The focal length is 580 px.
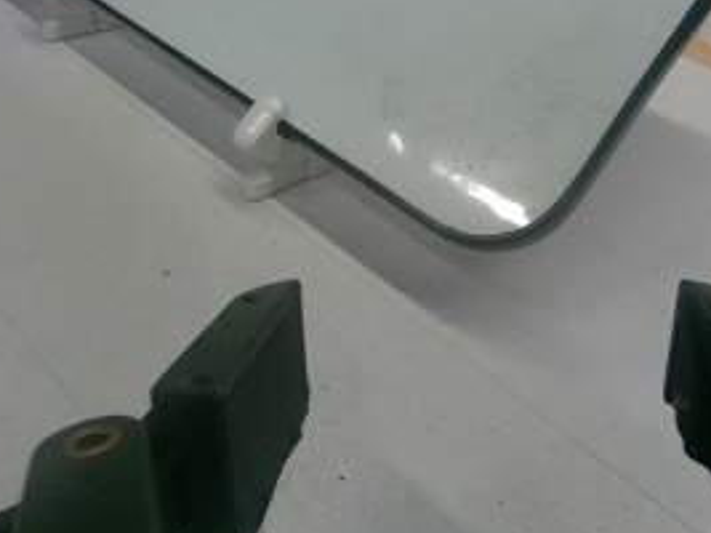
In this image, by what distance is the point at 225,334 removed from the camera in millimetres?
85

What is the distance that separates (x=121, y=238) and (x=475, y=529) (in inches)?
6.19

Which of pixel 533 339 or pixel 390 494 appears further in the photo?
pixel 533 339

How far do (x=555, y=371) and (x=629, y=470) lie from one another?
0.038 m

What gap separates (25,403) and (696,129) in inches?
12.69

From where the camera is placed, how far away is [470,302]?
0.201 metres

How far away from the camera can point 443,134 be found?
190 millimetres

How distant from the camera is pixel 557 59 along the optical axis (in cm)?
17.8

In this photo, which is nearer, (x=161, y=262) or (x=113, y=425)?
(x=113, y=425)

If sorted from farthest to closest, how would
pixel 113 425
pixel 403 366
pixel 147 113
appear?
pixel 147 113, pixel 403 366, pixel 113 425

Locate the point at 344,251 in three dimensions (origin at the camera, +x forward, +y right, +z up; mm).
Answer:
(218, -3, 5)

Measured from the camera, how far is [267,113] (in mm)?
217

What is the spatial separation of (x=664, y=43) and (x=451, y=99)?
0.067 metres

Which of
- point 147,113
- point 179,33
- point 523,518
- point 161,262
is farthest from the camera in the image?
point 147,113

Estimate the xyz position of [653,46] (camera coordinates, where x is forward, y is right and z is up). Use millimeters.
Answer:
(164, 89, 66)

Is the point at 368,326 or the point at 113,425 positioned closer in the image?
the point at 113,425

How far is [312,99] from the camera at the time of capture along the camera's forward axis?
218 millimetres

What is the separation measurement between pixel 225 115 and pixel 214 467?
0.760ft

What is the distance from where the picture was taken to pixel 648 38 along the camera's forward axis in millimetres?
166

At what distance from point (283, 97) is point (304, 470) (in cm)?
13.6

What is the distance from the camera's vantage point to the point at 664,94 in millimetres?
321

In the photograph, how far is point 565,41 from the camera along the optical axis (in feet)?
0.583

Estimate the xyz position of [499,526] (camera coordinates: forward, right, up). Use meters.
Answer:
(0.145, 0.038, -0.068)
